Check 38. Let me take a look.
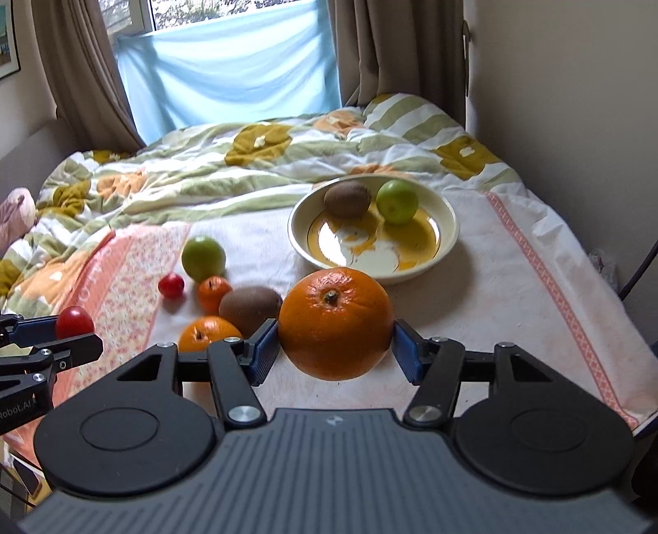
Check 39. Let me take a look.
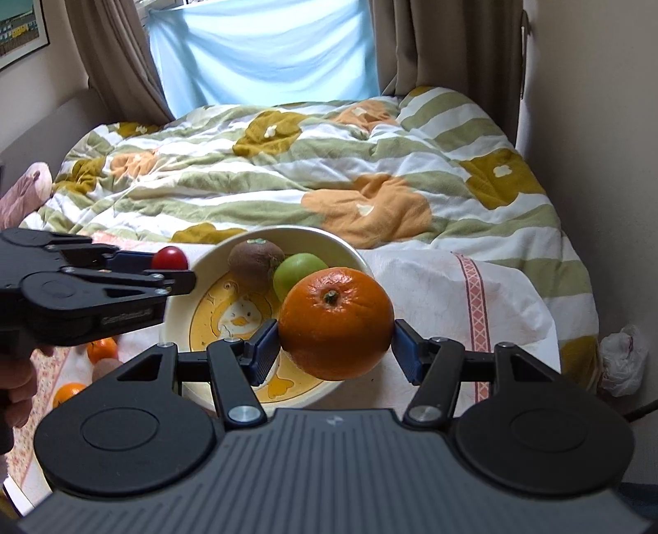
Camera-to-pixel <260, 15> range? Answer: 42.2 inches.
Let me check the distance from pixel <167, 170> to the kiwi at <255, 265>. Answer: 33.4 inches.
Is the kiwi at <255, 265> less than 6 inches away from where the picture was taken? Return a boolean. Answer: False
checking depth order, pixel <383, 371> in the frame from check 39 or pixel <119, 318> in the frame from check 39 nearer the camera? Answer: Pixel <119, 318> in the frame from check 39.
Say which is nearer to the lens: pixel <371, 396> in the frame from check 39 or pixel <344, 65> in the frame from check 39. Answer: Pixel <371, 396> in the frame from check 39.
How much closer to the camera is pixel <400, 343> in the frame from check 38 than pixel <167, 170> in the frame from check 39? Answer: 31.2 inches.
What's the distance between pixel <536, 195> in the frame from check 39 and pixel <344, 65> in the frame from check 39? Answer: 42.4 inches.
